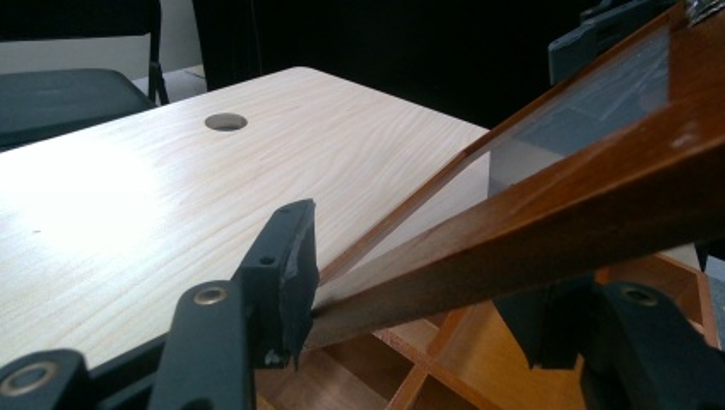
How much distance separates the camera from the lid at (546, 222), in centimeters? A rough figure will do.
about 5 cm
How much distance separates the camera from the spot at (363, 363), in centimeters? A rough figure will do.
about 22 cm
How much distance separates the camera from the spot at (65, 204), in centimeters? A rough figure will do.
about 30 cm
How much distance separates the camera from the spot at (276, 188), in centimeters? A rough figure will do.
about 36 cm
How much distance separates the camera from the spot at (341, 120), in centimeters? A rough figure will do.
about 50 cm
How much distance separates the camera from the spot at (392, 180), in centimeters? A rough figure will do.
about 40 cm
